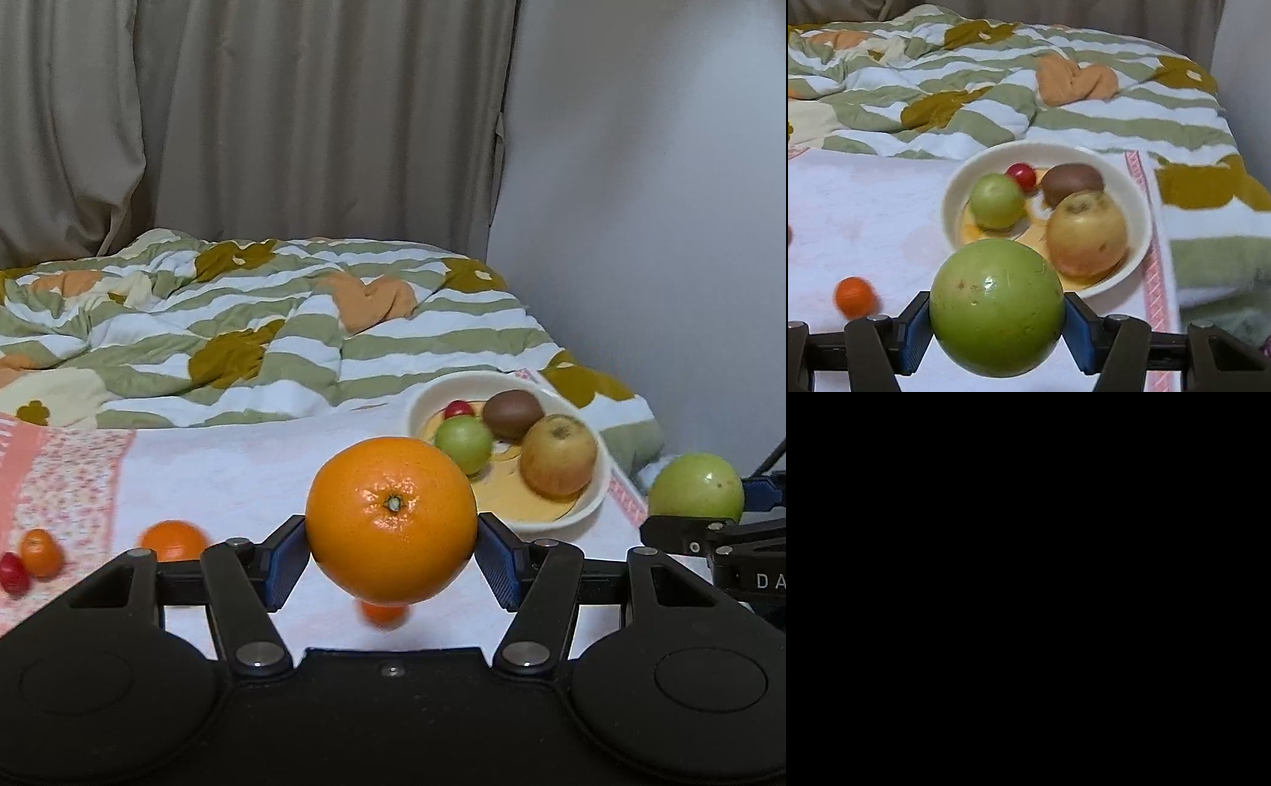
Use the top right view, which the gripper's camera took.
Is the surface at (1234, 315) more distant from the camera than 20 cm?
yes
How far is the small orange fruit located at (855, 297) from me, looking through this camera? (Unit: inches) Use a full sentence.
From where the picture was taken, the small orange fruit located at (855, 297) is about 11.2 in away.
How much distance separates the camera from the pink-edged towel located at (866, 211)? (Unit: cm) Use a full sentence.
Along the camera's viewing axis, the pink-edged towel located at (866, 211) is 38.4 cm out.
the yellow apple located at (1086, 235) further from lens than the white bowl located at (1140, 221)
no
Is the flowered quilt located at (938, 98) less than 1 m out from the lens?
yes
